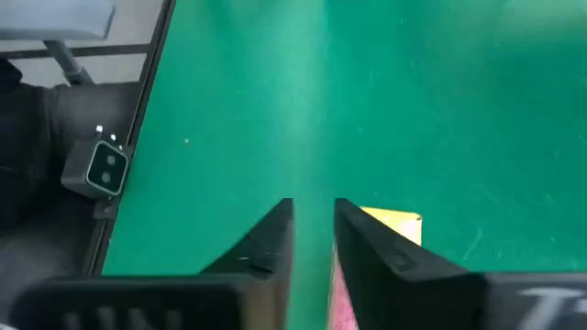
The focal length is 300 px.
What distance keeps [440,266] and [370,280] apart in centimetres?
1.8

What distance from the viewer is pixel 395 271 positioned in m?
0.06

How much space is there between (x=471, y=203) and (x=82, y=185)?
13.57 inches

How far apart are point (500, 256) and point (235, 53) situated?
0.35 m

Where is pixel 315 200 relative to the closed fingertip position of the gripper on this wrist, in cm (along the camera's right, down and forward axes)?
(1.3, 1.6, 17.4)

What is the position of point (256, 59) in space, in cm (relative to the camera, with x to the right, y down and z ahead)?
(-4.2, -12.7, 36.3)

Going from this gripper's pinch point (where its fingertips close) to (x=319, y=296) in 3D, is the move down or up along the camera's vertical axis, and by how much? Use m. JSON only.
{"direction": "down", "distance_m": 0.093}

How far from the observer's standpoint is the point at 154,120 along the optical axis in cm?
33.6

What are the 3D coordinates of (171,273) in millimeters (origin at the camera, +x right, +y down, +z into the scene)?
(-106, 99, 265)

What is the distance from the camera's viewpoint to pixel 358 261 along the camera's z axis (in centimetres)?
8.0

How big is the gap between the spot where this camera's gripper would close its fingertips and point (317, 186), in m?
0.18

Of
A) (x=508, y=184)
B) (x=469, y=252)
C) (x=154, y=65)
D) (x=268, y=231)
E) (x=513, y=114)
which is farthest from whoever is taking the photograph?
(x=154, y=65)

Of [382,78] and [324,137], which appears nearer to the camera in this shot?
[324,137]

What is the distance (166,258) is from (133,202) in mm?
69

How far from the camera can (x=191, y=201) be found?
292 millimetres

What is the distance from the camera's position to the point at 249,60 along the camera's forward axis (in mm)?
363

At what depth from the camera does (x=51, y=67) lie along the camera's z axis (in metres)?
1.17

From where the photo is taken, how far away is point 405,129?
30.6cm

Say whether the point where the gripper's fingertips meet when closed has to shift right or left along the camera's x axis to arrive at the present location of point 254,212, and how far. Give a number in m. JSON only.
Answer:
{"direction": "left", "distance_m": 0.045}

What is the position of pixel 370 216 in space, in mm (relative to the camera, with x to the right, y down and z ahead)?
(23, 16, 88)

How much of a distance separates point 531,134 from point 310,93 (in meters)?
0.23

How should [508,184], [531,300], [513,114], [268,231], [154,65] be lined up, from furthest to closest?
[154,65]
[513,114]
[508,184]
[268,231]
[531,300]

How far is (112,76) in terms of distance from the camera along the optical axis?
1146 millimetres

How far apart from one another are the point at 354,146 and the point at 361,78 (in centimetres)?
8.8

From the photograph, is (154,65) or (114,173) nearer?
(114,173)

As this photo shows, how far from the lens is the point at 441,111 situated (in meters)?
0.31

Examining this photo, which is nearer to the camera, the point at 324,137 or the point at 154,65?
the point at 324,137
